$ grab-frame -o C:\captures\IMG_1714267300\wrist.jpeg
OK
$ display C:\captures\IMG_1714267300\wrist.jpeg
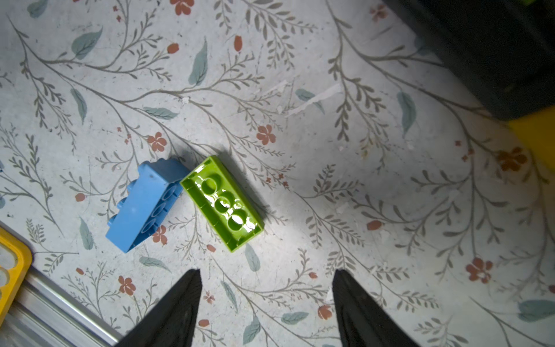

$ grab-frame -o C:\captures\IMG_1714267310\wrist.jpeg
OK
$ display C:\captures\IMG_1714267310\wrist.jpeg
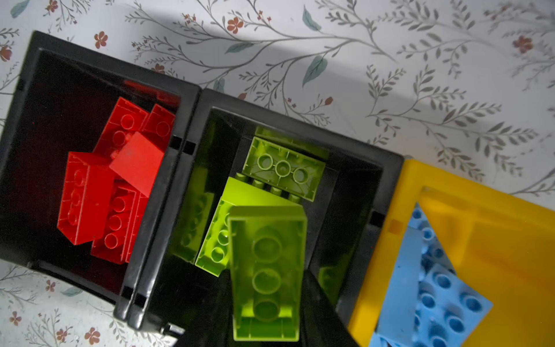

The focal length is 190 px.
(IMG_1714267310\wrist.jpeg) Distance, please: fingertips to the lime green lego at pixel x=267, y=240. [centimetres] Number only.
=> 2.8
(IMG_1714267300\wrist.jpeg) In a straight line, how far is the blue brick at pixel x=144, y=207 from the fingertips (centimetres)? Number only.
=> 9.6
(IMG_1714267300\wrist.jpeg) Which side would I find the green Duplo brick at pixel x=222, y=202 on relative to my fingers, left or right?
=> left
